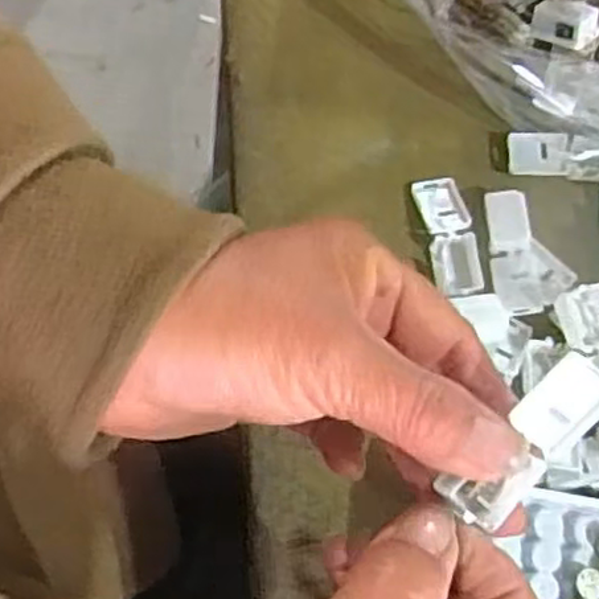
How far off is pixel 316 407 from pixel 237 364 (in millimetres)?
25

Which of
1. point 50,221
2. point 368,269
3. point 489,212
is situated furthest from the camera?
point 489,212

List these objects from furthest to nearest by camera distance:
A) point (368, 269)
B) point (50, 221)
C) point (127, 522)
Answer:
point (127, 522) > point (368, 269) > point (50, 221)

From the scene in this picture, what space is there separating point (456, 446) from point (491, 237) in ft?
0.558

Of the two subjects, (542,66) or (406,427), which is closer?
(406,427)

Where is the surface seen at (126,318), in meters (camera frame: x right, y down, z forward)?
(-0.042, 0.005, 0.211)

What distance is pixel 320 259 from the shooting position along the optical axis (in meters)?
0.243

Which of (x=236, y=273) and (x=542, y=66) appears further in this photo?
(x=542, y=66)

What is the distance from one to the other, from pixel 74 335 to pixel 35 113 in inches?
2.44

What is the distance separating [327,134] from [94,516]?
0.674 feet

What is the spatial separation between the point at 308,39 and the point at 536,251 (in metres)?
0.144

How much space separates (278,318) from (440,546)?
7.3cm

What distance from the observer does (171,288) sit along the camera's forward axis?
21.3cm

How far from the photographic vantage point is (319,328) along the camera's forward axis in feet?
0.749

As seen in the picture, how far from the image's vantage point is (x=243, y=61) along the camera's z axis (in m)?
0.395

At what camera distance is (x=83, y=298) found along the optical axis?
21.2 centimetres

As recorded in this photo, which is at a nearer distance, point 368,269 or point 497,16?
point 368,269

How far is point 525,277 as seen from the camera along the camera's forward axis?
374 mm

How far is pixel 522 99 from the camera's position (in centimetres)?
39.3

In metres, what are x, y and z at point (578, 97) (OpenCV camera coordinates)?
(0.125, -0.091, 0.393)

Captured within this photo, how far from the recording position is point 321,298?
0.772 feet

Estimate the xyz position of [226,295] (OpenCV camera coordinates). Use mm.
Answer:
(-19, -1, 223)

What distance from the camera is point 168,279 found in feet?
0.701
